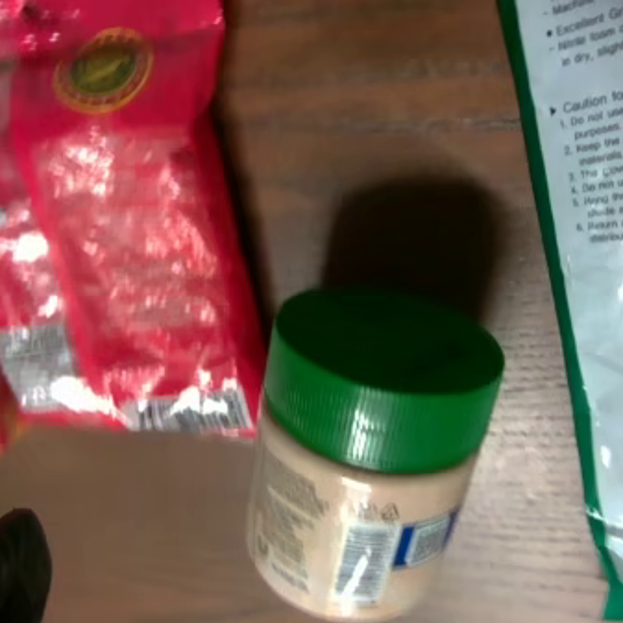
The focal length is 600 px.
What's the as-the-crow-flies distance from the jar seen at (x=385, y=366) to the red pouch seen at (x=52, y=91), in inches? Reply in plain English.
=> Straight-line distance, the jar seen at (x=385, y=366) to the red pouch seen at (x=52, y=91): 4.8 in.
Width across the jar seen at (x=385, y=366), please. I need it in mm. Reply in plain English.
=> The jar seen at (x=385, y=366) is roughly 59 mm across.
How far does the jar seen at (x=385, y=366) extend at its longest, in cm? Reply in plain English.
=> The estimated length of the jar seen at (x=385, y=366) is 9.6 cm.
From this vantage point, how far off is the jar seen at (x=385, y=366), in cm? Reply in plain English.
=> The camera sees the jar seen at (x=385, y=366) at a depth of 15.1 cm.
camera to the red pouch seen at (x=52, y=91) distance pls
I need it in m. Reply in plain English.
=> Measured from the camera, the red pouch seen at (x=52, y=91) is 0.169 m away.
